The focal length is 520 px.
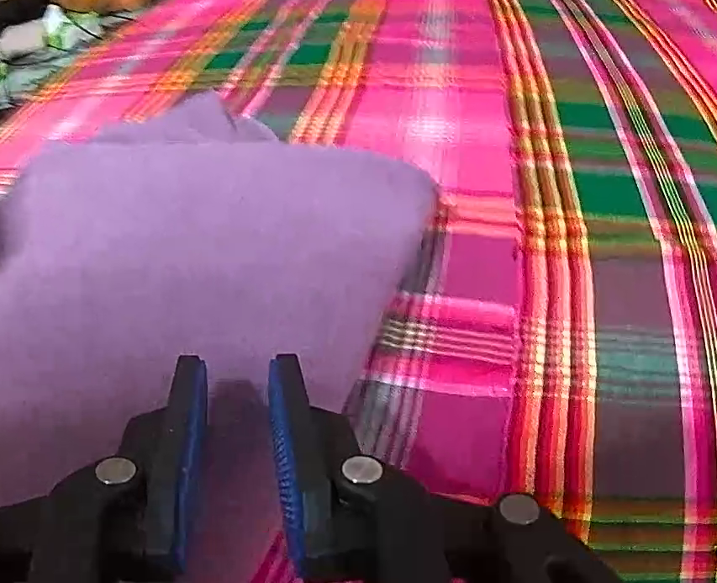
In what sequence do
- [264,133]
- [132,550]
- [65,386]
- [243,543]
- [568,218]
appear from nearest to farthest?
[132,550]
[243,543]
[65,386]
[568,218]
[264,133]

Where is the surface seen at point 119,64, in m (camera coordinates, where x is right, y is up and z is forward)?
(-0.219, 0.215, 0.413)

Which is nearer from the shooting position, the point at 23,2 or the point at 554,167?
the point at 554,167

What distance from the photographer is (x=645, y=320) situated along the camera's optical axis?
0.183 meters

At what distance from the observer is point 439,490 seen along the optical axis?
0.497ft

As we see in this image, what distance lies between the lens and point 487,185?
0.243 metres

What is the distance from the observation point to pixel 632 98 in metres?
0.291

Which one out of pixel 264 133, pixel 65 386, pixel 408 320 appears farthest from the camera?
pixel 264 133

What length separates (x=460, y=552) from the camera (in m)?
0.075

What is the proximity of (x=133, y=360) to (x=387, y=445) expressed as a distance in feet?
0.294

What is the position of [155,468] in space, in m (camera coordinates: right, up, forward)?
(-0.034, -0.032, 0.081)

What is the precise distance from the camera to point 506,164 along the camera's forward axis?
253mm

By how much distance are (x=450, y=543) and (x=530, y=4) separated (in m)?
0.478

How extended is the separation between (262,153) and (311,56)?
0.194 meters

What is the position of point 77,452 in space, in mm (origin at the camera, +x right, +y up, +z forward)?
(-87, -55, 143)

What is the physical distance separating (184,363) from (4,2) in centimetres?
128.1

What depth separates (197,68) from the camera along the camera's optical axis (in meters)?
0.377

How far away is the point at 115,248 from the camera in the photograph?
19.0 cm

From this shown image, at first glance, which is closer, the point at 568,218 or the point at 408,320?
the point at 408,320

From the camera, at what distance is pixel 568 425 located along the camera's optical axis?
0.160m

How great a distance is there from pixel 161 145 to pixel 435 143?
144 mm

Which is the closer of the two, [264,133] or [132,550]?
[132,550]

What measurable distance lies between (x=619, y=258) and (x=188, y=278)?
17.8 cm
